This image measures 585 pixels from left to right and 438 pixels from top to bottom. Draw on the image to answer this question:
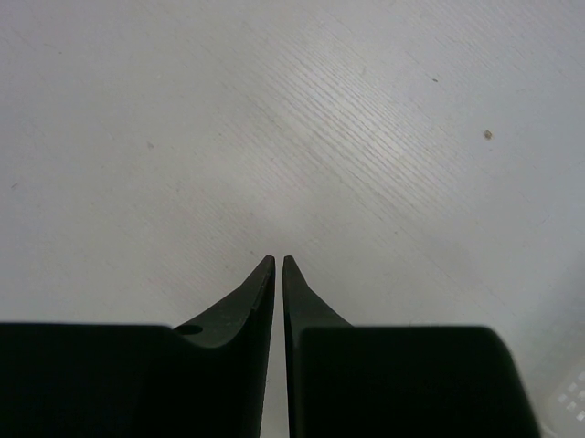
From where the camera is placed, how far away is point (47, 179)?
0.950ft

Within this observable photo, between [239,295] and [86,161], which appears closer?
[239,295]

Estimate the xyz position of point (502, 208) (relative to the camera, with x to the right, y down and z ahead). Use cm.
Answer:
(15.5, -1.2, 26.3)

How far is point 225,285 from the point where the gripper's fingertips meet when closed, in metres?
0.15

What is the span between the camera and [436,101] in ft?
0.85

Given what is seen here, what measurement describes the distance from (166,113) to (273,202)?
0.355ft

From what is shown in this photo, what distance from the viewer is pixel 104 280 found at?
292 millimetres

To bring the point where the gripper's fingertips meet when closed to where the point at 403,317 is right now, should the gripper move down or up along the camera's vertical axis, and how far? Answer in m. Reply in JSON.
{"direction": "down", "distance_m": 0.055}

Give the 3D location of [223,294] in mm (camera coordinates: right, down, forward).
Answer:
(-55, 56, 285)

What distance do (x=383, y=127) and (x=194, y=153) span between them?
0.477 feet

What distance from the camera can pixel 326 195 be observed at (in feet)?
0.89

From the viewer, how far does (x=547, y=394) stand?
0.27 meters

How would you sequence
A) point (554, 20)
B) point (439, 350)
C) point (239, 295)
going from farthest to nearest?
point (554, 20) > point (239, 295) > point (439, 350)

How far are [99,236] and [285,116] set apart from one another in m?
0.18

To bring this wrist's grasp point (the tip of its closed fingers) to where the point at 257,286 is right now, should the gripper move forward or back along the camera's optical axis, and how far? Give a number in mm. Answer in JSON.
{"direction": "back", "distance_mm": 40}

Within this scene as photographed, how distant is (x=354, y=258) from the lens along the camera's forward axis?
27.4cm

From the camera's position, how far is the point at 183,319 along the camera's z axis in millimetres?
289

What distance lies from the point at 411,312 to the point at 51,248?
0.30 metres

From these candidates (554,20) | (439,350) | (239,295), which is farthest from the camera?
(554,20)

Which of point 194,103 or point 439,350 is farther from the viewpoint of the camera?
point 194,103

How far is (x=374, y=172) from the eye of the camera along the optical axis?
268 millimetres

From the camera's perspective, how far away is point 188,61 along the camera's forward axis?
10.72 inches

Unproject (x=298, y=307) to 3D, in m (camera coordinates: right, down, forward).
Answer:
(0.001, 0.021, 0.092)

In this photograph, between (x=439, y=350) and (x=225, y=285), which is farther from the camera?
(x=225, y=285)

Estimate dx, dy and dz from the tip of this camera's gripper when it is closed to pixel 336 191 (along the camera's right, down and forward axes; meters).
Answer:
(0.040, -0.042, 0.122)

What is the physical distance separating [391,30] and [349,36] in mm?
31
